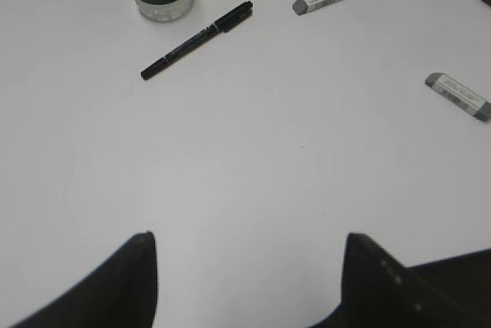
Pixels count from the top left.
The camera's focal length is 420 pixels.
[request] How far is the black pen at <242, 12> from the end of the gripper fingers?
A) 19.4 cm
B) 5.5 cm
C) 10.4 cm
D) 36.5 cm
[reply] D
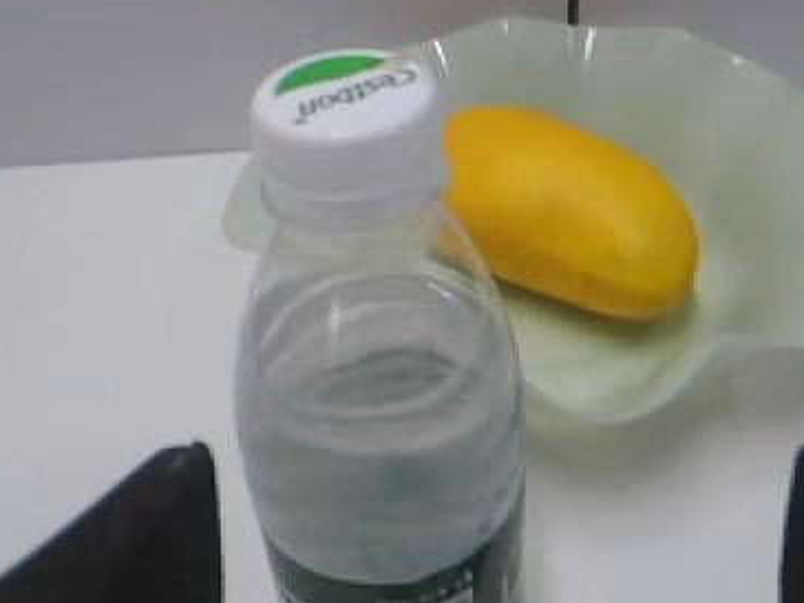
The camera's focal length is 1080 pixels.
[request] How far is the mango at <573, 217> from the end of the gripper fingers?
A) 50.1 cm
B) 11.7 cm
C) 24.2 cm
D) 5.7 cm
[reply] C
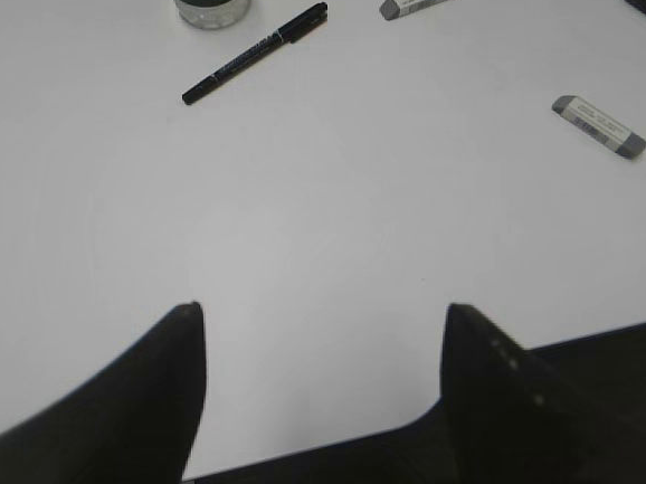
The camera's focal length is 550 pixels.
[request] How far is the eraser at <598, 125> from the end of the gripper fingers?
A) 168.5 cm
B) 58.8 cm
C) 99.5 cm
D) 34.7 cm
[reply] D
